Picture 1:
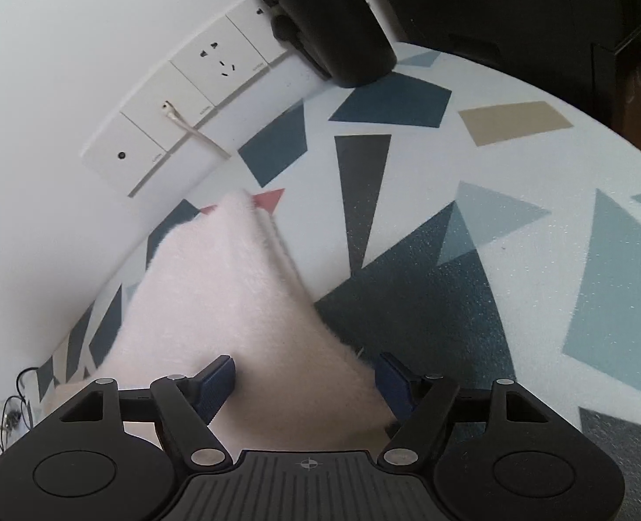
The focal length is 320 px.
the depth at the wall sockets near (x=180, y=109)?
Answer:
About 342 mm
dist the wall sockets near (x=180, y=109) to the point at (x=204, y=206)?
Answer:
About 126 mm
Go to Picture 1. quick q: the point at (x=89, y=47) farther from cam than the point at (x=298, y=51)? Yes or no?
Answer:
No
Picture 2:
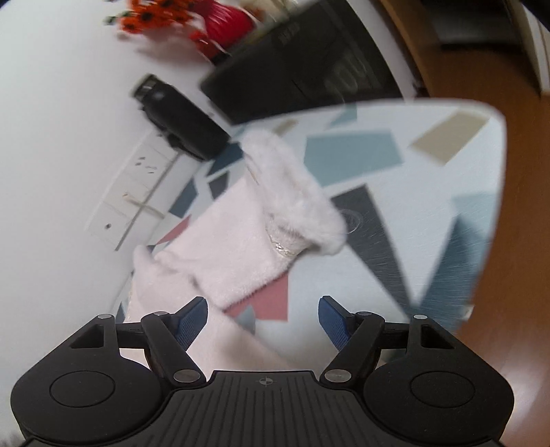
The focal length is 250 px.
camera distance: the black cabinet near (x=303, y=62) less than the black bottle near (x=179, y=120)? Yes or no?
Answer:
Yes
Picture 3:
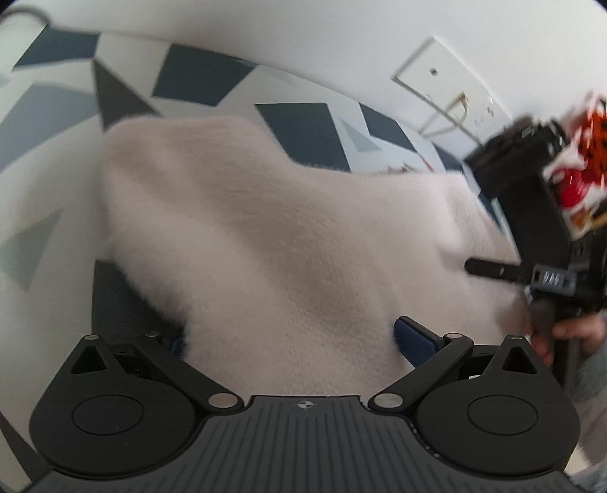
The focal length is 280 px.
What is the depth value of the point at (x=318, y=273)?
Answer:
About 139 mm
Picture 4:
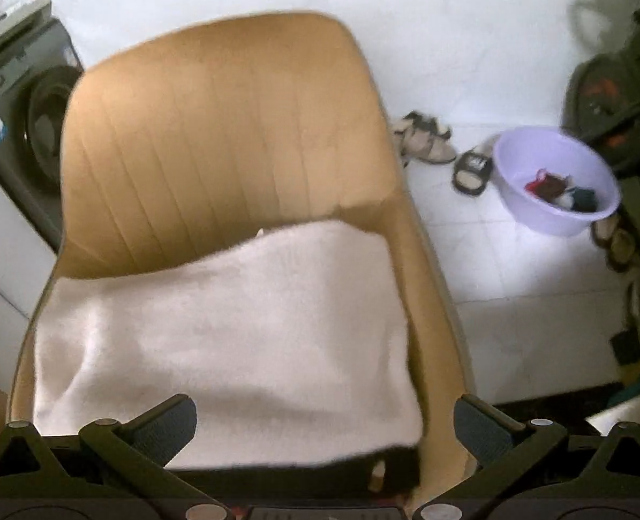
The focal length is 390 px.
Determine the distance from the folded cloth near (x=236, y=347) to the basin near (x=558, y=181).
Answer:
About 1375 mm
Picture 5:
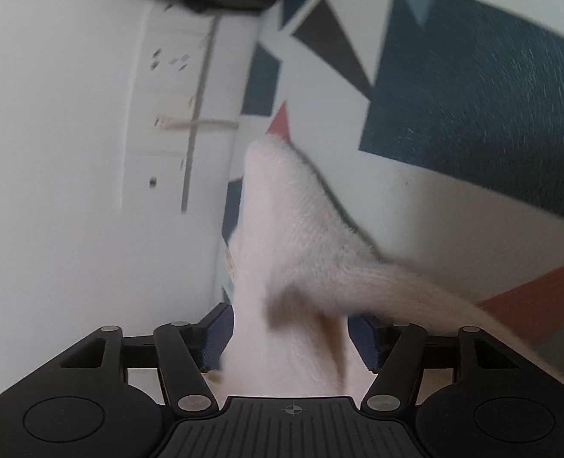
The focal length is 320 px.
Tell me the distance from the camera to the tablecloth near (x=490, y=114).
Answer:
About 90 mm
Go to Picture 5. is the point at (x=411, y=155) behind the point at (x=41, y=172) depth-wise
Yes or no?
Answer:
No
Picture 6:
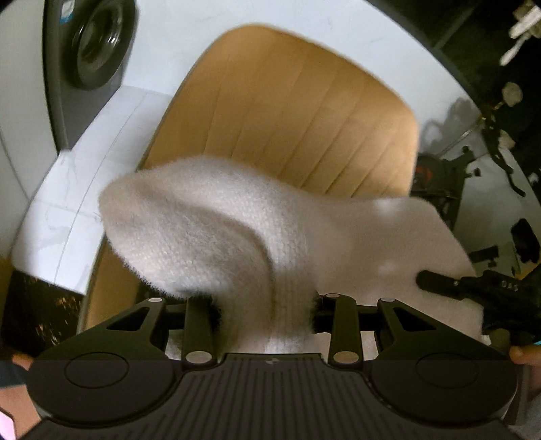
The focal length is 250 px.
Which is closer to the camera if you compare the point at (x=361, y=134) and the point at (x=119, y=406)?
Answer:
The point at (x=119, y=406)
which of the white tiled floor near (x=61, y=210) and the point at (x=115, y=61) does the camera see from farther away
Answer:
The point at (x=115, y=61)
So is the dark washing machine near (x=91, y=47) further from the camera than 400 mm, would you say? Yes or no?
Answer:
Yes
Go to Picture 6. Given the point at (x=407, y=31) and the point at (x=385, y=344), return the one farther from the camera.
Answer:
The point at (x=407, y=31)
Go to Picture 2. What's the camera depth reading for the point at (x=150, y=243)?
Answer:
About 589 mm
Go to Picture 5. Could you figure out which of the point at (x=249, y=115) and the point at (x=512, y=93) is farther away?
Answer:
The point at (x=249, y=115)
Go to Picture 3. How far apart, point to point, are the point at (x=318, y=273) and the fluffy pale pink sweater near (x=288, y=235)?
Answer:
About 24 mm
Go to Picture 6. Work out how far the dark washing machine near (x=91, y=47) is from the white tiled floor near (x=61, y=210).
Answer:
About 681 mm
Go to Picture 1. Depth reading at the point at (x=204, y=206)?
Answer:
About 364 mm
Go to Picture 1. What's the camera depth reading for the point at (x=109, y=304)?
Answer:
About 393 mm
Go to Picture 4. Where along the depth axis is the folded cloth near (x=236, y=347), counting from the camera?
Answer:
About 369 mm
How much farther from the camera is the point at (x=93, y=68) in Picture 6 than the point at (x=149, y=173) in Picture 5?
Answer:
315 mm
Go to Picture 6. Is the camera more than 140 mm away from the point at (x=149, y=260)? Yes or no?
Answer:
No
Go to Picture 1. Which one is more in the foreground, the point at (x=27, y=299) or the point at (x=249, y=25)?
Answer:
The point at (x=249, y=25)
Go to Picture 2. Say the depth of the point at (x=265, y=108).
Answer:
About 507 mm
